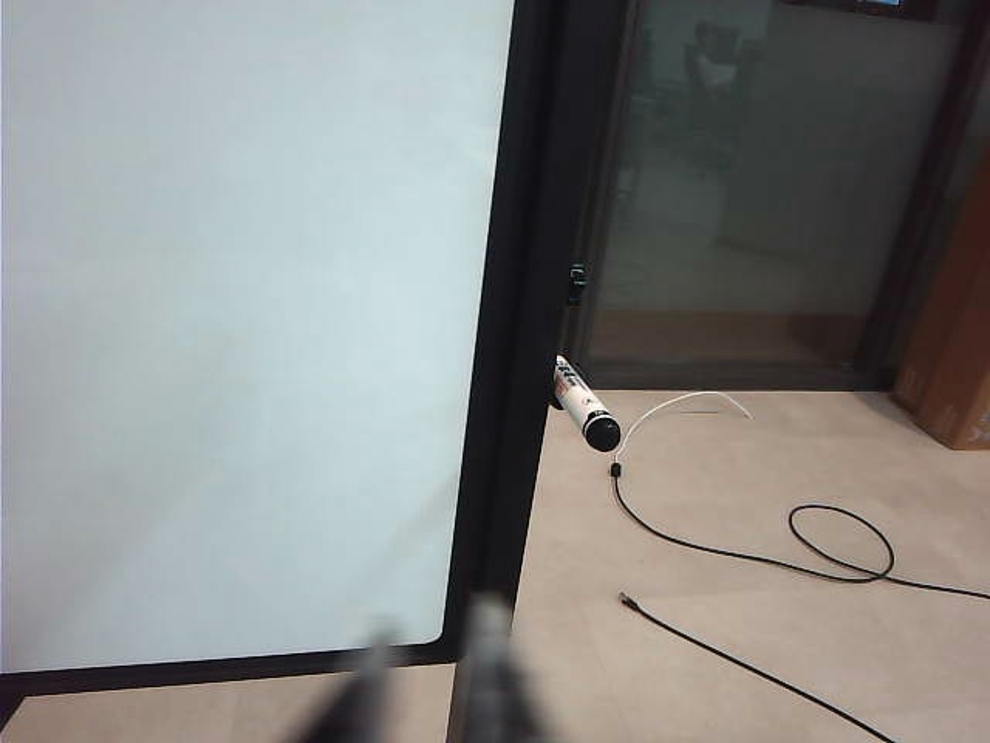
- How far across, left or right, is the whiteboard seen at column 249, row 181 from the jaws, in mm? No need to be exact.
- That's 94 millimetres to the left.
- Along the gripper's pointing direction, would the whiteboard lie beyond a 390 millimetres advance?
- no
